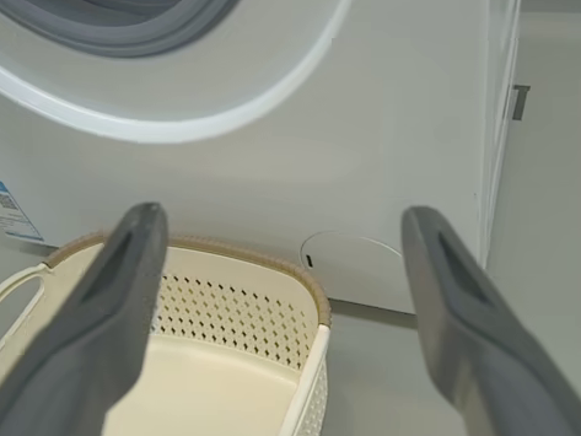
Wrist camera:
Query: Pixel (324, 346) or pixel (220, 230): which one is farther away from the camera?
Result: pixel (220, 230)
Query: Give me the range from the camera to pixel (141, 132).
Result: 502 millimeters
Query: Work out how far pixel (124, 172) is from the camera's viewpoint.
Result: 540 millimeters
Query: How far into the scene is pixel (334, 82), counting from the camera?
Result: 395 millimeters
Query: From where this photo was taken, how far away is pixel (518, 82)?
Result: 826 millimeters
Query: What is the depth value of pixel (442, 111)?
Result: 387 millimeters
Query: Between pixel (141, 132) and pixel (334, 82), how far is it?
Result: 188 millimeters
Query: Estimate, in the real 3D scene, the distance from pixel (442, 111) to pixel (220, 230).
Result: 248 millimeters
